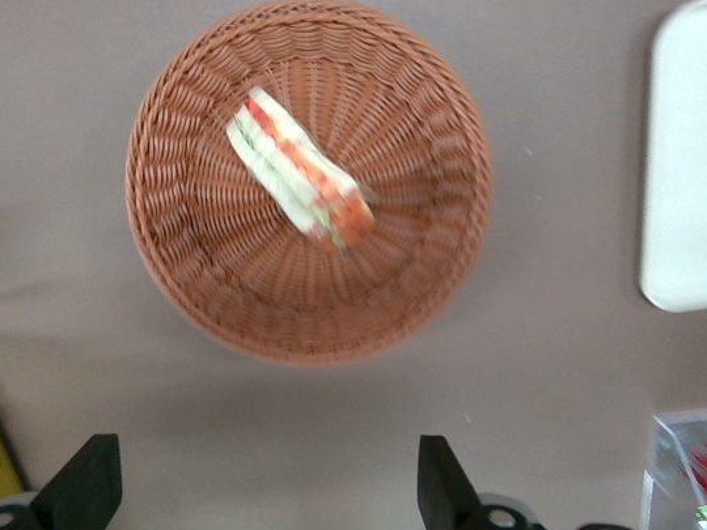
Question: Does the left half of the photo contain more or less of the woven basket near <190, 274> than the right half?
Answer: more

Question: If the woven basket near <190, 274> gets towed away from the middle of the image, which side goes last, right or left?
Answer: right

